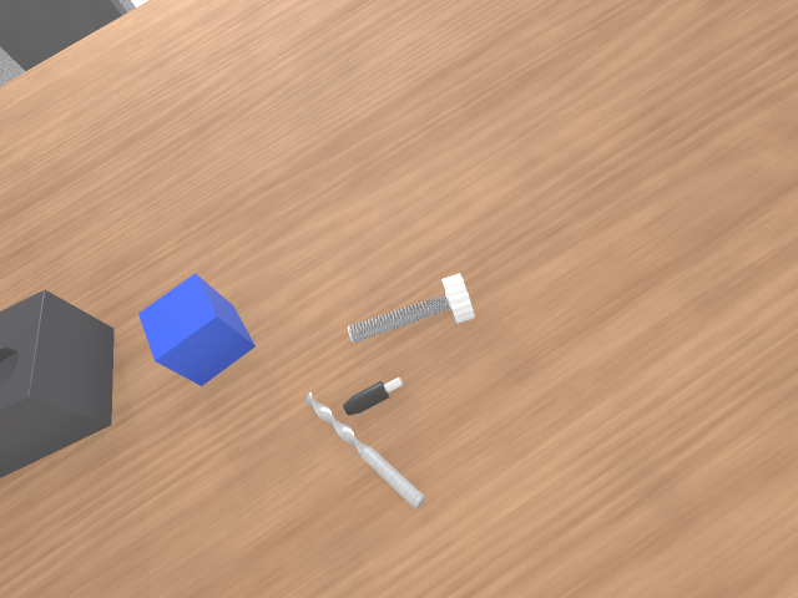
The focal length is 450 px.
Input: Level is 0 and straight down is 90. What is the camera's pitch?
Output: Approximately 55°.
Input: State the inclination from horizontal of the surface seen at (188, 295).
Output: Approximately 0°.
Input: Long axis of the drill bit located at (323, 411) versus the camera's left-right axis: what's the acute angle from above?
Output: Approximately 42°.
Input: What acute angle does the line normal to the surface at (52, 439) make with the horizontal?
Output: Approximately 0°.
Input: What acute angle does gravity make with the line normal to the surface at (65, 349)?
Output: Approximately 90°.
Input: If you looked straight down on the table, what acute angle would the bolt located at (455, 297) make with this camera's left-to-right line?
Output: Approximately 13°.
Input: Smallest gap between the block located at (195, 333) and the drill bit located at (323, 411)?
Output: Approximately 2.5 inches.
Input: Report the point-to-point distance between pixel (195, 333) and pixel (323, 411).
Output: Approximately 3.7 inches.
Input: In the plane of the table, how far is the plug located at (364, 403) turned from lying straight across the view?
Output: Approximately 24°.
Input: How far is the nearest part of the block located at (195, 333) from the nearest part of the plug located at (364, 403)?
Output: Approximately 3.4 inches.
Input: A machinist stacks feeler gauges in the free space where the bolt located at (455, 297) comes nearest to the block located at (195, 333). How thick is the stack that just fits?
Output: Approximately 3.0 inches.
